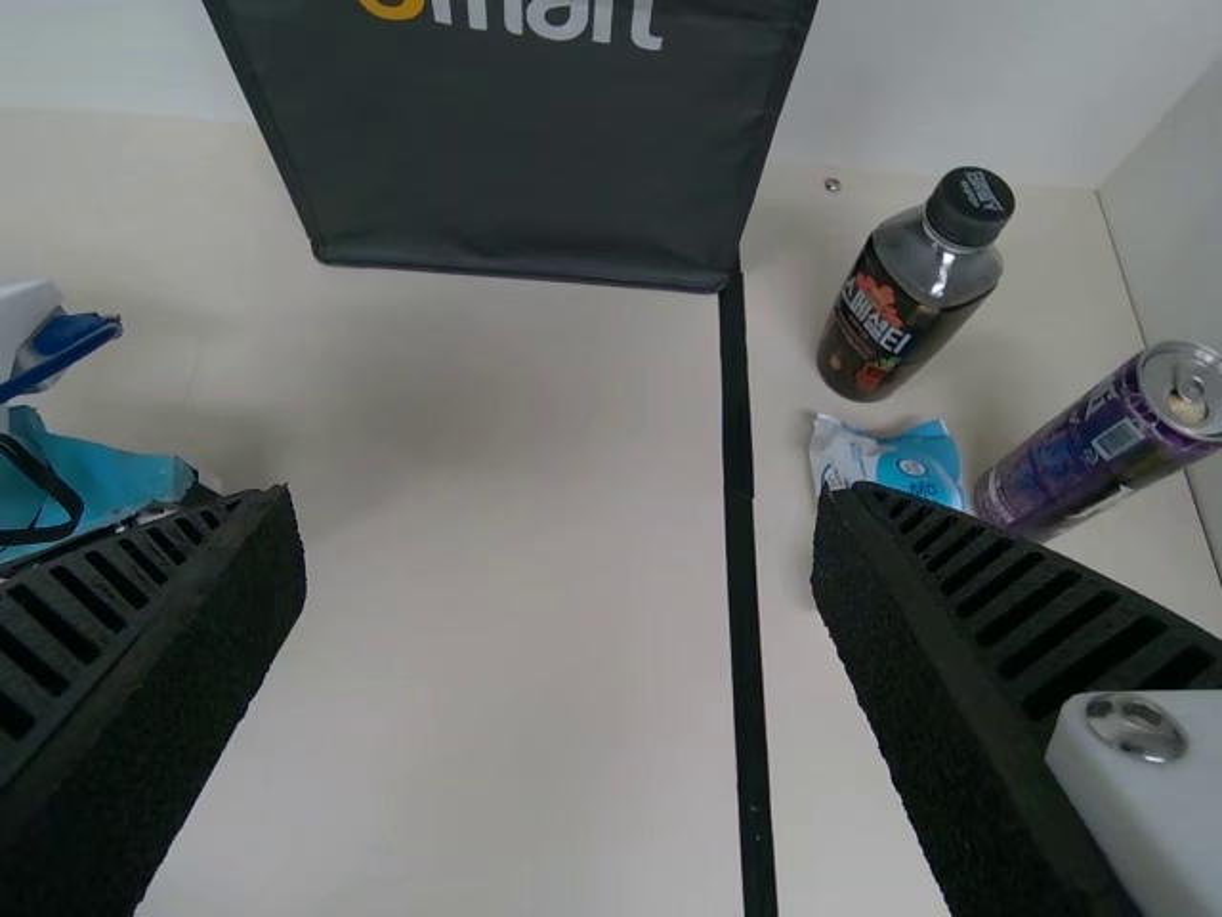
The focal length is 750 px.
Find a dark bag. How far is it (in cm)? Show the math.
Position in the image: (520, 138)
Edge pixels: (270, 145), (768, 145)
Span in pixels = 768 - 270 = 498 px
Actual span ≈ 28.5 cm
Depth = focal length × actual span / span in pixels = 750 × 28.5 / 498 = 42.9 cm
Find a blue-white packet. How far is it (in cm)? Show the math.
Position in the image: (913, 459)
Edge pixels: (809, 458), (960, 465)
Span in pixels = √((960 - 809)² + (465 - 458)²) = 151 px
Actual span ≈ 8.7 cm
Depth = focal length × actual span / span in pixels = 750 × 8.7 / 151 = 43.2 cm
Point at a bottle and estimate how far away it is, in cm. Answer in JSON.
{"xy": [927, 268], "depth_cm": 40.1}
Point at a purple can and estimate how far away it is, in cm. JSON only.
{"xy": [1148, 421], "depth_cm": 35.2}
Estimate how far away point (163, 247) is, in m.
0.515
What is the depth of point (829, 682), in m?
0.428
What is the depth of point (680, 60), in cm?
38.1
